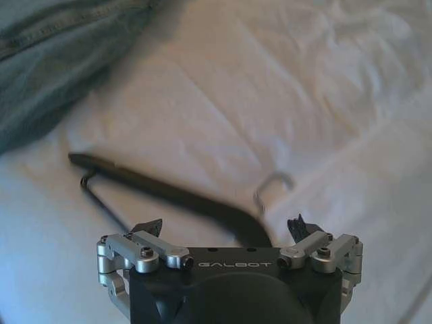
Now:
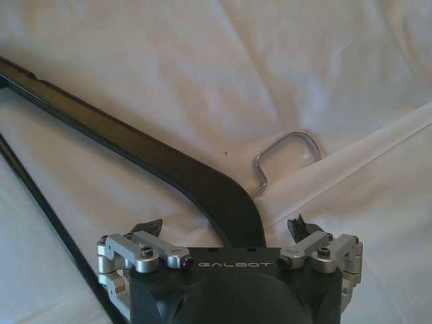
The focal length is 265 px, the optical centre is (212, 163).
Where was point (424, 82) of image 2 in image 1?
[345, 131]
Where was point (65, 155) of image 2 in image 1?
[140, 210]
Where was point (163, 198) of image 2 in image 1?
[203, 228]
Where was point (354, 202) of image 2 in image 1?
[320, 210]
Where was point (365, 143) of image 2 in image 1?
[318, 173]
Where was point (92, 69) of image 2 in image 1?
[147, 155]
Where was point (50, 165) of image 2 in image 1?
[132, 217]
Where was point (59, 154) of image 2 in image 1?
[136, 209]
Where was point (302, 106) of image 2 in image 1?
[275, 158]
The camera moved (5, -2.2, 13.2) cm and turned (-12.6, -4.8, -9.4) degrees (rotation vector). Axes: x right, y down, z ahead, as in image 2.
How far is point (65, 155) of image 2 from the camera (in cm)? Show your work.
Match in image 1: (140, 210)
Lens distortion: small
Without the rotation = (140, 210) rotated by (12.6, 4.8, 9.4) degrees = (162, 141)
Disparity in x = 162 - 65 = 97 px
Pixels from centre = 162 - 212 = -50 px
Depth = (focal length × move right - pixels from centre × move ahead) / disparity = (265 × 5 - (-50) × 13.2) / 97 = (1325 - (-660)) / 97 = 1985 / 97 = 20.5 cm
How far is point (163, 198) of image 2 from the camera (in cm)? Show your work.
Match in image 1: (203, 228)
Lens distortion: small
Without the rotation = (203, 228) rotated by (12.6, 4.8, 9.4) degrees = (220, 168)
Disparity in x = 220 - 163 = 57 px
Pixels from centre = 220 - 212 = 8 px
Depth = (focal length × move right - pixels from centre × move ahead) / disparity = (265 × 5 - 8 × 13.2) / 57 = (1325 - 105.6) / 57 = 1219.4 / 57 = 21.4 cm
